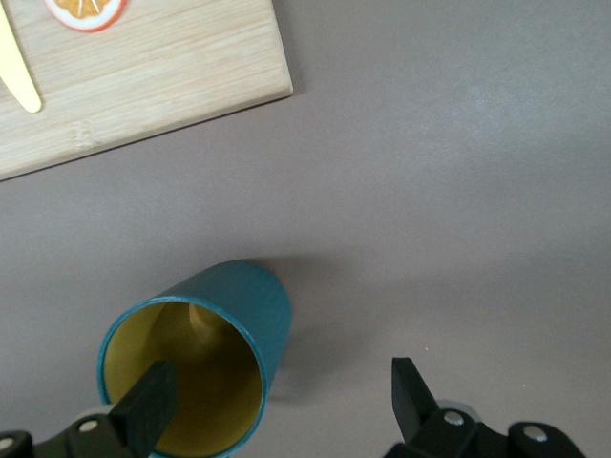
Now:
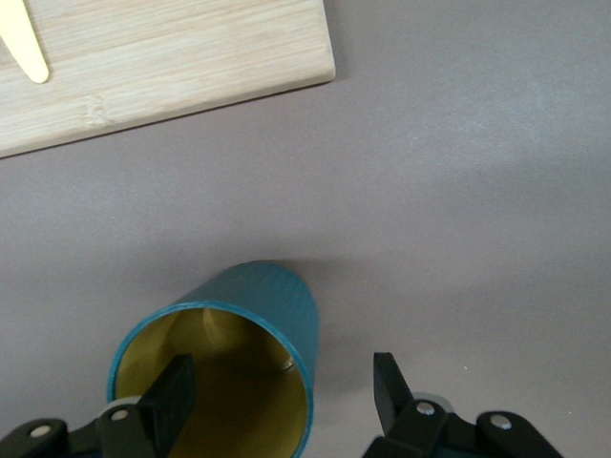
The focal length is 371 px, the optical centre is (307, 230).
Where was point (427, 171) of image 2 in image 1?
[381, 172]
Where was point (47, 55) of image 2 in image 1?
[39, 88]
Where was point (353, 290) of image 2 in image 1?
[321, 283]
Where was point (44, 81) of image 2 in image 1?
[37, 111]
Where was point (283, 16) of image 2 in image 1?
[241, 42]
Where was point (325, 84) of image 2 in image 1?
[285, 98]
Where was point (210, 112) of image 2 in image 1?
[185, 129]
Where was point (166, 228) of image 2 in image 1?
[152, 235]
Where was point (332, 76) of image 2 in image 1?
[290, 92]
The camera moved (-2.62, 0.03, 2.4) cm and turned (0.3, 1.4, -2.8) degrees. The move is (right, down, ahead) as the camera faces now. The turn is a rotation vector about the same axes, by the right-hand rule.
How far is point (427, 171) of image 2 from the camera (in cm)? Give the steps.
Match in image 1: (381, 172)
Lens distortion: small
With the camera's turn undone = (381, 172) rotated by (-0.3, -1.4, 2.8) degrees = (374, 178)
Shift in x = 374 − 427 = -53 px
Pixels from centre = 374 − 307 = 67 px
Depth = (focal length × move right − pixels from centre × move ahead) ÷ shift = (371 × (-2.62) − 67 × 2.4) ÷ (-53) = (-972.02 − 160.8) ÷ (-53) = -1132.82 ÷ (-53) = 21.4 cm
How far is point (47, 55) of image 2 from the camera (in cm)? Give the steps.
Match in image 1: (39, 88)
Lens distortion: small
With the camera's turn undone = (39, 88) rotated by (-0.3, -1.4, 2.8) degrees = (33, 74)
Shift in y = 74 − 55 = 19 px
Pixels from centre = 74 − 230 = -156 px
Depth = (focal length × move down − pixels from centre × move ahead) ÷ shift = (371 × 0.03 − (-156) × 2.4) ÷ 19 = (11.13 − (-374.4)) ÷ 19 = 385.53 ÷ 19 = 20.3 cm
